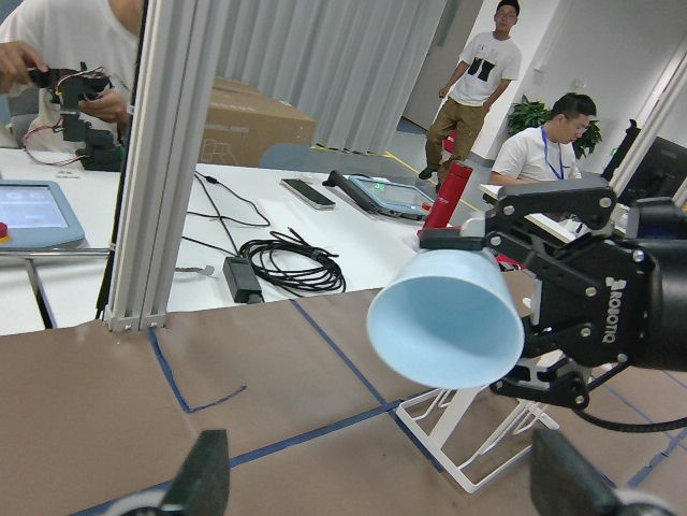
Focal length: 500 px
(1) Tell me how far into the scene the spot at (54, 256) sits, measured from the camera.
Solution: approximately 0.767 meters
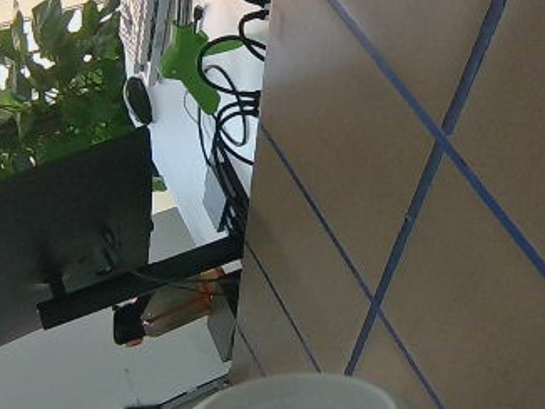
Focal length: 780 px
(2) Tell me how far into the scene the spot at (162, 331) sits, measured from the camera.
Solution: approximately 1.456 meters
